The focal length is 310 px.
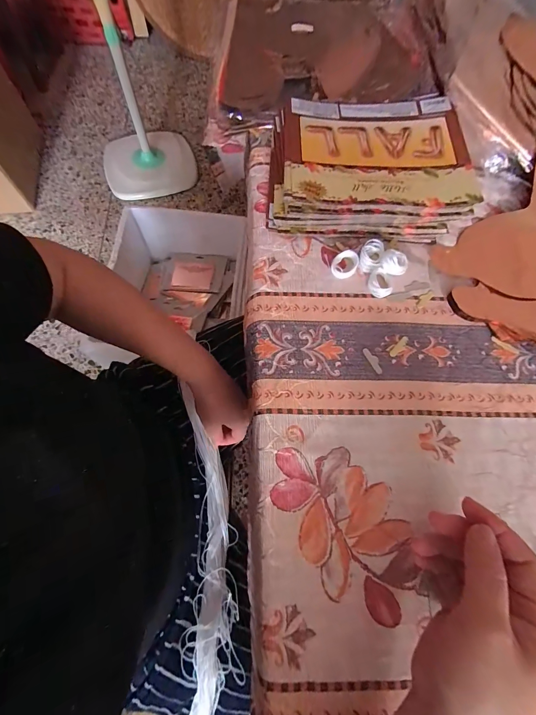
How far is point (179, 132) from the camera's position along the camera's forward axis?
1.37 metres

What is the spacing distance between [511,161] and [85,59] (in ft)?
7.53

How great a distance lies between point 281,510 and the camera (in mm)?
251

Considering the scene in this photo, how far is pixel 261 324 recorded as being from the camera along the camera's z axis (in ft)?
1.02

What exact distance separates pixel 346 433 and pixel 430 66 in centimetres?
47.3

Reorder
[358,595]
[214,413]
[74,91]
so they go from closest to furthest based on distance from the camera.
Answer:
[358,595]
[214,413]
[74,91]

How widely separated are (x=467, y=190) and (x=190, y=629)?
0.57 m

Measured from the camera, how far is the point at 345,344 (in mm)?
307

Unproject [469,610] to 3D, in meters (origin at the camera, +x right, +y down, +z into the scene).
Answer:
(0.114, 0.143, 0.174)

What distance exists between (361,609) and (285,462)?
0.387 feet

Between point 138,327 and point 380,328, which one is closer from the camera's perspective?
point 380,328

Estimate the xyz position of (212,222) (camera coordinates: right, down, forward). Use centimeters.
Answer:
(-16.4, -40.2, 91.2)

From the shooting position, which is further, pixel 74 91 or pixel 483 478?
pixel 74 91

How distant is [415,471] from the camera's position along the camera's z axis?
0.874 ft

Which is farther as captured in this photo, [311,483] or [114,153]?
[114,153]

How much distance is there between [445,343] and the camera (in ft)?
1.02

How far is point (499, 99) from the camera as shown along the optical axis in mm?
363

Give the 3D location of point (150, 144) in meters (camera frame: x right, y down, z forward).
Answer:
(-0.502, -0.908, 1.309)

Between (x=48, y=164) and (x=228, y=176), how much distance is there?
99.3 centimetres

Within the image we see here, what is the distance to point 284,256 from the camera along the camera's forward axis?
1.112 ft

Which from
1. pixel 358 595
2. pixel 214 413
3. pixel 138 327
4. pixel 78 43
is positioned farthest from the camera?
pixel 78 43

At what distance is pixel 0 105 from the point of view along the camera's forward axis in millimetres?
1048

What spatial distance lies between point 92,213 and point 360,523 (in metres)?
1.37
